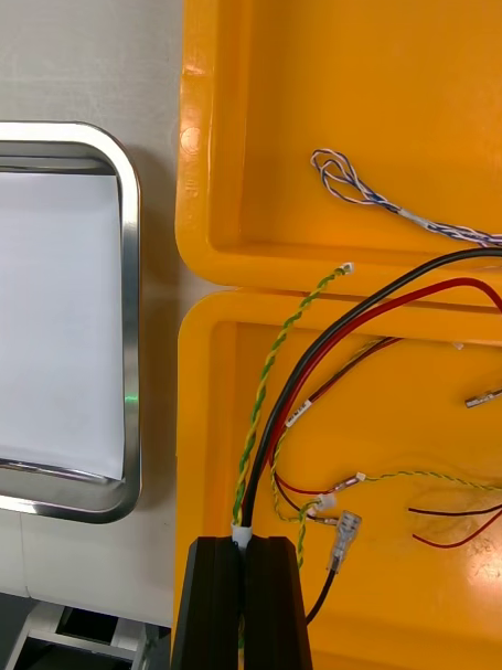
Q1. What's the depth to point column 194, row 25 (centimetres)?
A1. 18.6cm.

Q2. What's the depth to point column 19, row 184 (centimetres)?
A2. 28.0cm.

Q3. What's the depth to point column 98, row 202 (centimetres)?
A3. 27.5cm.

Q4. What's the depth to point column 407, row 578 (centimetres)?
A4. 30.7cm.

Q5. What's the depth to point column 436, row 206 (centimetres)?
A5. 24.9cm.

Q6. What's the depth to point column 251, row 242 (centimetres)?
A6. 26.6cm.

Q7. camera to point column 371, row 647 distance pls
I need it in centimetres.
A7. 32.5cm, roughly.

